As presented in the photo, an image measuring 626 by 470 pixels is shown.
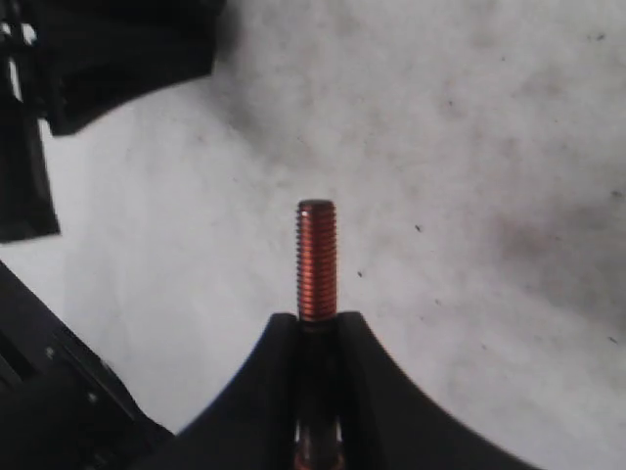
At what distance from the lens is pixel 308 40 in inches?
7.57

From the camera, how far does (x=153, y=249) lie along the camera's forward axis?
0.310 metres

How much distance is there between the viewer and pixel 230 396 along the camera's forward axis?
8.0cm

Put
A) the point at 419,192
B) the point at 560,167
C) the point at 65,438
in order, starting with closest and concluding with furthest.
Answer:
the point at 560,167 → the point at 419,192 → the point at 65,438

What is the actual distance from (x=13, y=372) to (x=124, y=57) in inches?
19.81

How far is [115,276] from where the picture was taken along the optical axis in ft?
1.158

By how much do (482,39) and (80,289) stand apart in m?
0.366

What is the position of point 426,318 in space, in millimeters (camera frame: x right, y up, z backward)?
(45, -42, -194)

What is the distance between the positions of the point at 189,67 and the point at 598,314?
0.591ft

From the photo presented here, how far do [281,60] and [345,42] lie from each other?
34 mm

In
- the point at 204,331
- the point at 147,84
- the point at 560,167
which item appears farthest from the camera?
the point at 204,331

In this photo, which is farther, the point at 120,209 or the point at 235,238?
the point at 120,209

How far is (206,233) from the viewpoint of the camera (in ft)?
0.886

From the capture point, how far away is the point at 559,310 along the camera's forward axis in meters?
0.161

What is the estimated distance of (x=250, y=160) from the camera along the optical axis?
0.761 feet

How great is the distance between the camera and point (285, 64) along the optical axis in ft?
0.665

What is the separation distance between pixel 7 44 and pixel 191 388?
24.0 cm

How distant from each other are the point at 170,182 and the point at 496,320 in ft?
0.622

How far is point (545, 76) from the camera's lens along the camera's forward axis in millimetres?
145

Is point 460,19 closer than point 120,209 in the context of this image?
Yes

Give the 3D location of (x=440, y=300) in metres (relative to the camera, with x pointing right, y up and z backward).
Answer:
(0.049, -0.034, -0.188)

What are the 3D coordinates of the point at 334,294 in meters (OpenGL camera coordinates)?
(0.004, -0.018, -0.109)

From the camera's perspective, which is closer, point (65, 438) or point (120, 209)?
point (120, 209)
